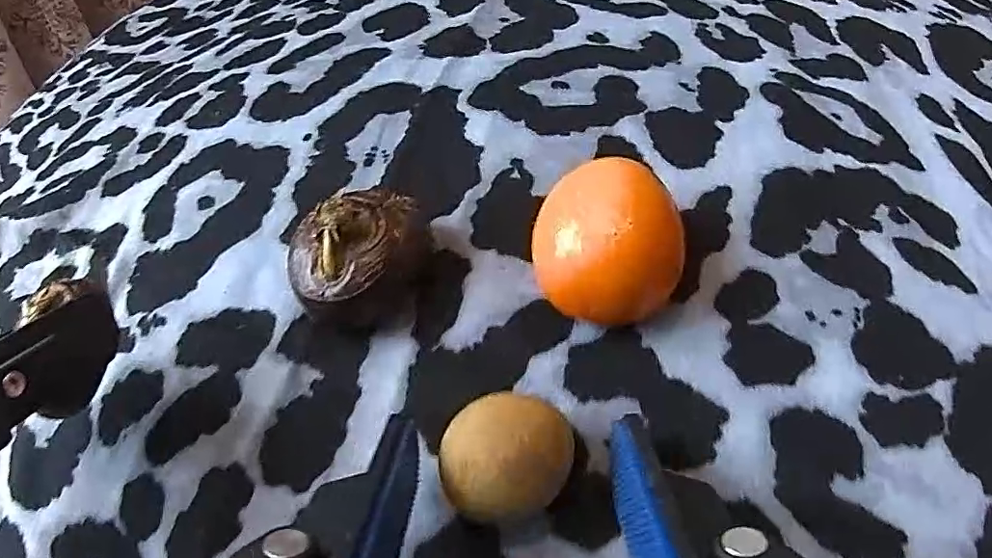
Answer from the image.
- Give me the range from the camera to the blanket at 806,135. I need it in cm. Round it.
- 17 centimetres
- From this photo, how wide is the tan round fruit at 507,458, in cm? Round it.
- 3 centimetres
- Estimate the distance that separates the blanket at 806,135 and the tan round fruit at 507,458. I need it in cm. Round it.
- 14 centimetres
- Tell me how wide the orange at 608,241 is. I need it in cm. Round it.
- 4 centimetres
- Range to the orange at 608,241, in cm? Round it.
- 13 centimetres
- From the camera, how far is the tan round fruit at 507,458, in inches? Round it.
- 4 inches
